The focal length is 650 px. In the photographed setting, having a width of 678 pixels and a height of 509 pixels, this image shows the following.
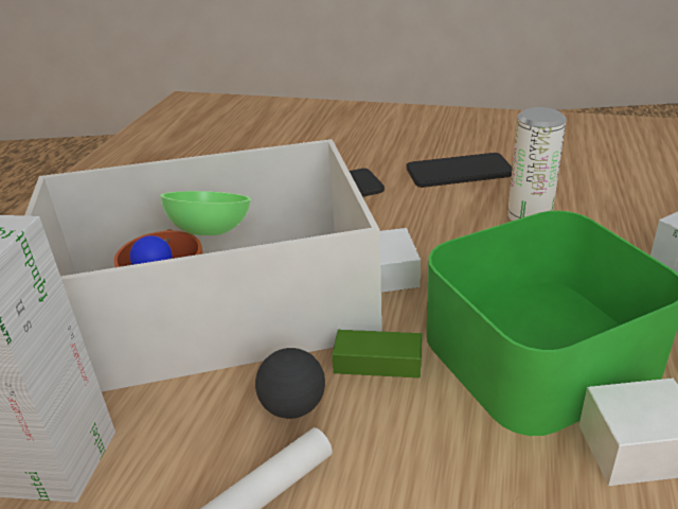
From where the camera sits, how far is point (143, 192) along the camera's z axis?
0.70 m

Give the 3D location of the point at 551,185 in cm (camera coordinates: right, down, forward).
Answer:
(24.4, -8.0, 73.5)

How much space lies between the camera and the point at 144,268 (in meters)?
0.52

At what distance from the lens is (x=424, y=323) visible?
2.070 feet

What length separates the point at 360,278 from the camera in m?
0.57

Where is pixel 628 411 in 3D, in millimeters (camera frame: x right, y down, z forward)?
(212, 115, 465)

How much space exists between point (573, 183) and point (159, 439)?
0.61m

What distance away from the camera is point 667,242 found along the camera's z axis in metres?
0.63

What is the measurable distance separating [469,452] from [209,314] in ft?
0.80

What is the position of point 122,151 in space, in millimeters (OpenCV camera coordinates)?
(-330, -158, 1015)

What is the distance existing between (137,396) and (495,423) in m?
0.30

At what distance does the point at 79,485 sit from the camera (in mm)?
488

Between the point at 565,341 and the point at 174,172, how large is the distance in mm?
429

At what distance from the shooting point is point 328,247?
0.55 metres

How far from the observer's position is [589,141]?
0.96 metres

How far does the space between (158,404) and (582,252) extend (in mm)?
419

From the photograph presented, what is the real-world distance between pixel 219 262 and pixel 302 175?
0.22m

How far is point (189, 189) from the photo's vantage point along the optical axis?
0.71m
